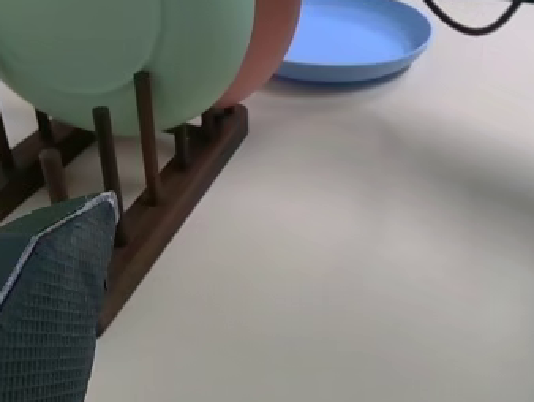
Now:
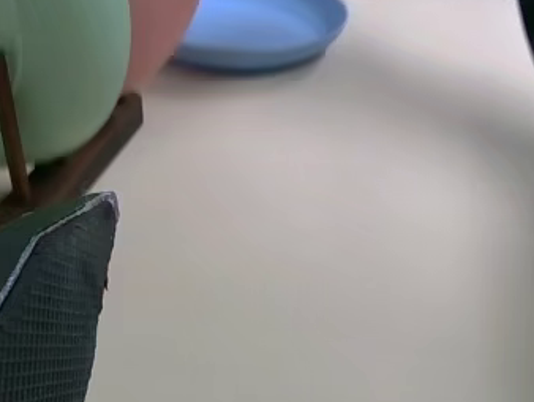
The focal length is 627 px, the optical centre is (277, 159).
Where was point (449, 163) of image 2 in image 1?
[532, 171]
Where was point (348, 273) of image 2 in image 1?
[440, 267]
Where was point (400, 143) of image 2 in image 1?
[485, 152]
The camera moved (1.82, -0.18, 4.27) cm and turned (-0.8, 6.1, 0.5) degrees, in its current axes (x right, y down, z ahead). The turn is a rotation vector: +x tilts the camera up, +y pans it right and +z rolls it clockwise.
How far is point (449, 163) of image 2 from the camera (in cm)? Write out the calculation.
Same point in image 1: (532, 171)
Lens distortion: small
Corrected for the turn = (532, 171) rotated by (0.8, -6.1, -0.5) degrees = (457, 160)
Disparity in x = 457 − 449 = 8 px, too small to triangulate
Depth by eye ≈ 39.1 cm
